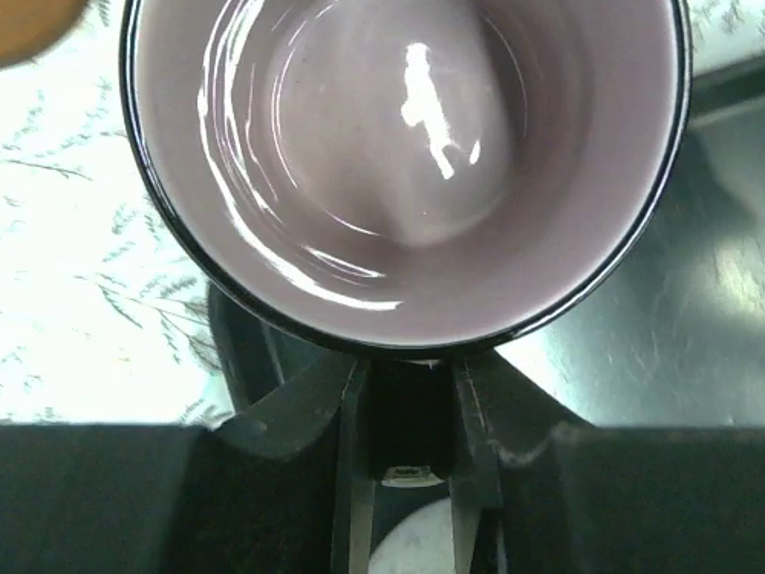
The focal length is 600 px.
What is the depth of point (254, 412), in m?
0.083
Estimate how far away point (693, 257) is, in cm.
26.8
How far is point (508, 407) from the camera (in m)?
0.084
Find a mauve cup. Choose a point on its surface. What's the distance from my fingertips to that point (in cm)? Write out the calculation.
Where the fingertips would meet: at (412, 319), depth ≈ 14.9 cm
Mauve cup: at (273, 143), depth ≈ 12.3 cm
Forward = object depth - fingertip depth = 12.3 - 14.9 = -2.6 cm
Right of the fingertips ≈ -2.8 cm
Down from the fingertips ≈ -4.0 cm
Total distance = √(forward² + right² + down²) = √((-2.6)² + (-2.8)² + (-4.0)²) = 5.5 cm
